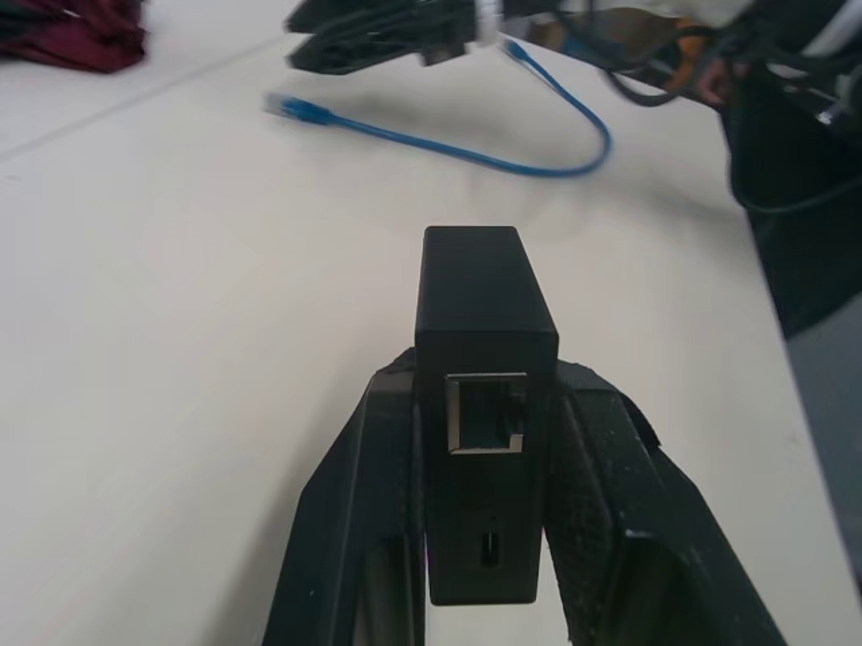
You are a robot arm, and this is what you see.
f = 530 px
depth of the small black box 2.8 inches.
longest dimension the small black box 2.8 inches.
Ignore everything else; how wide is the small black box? 0.7 inches.
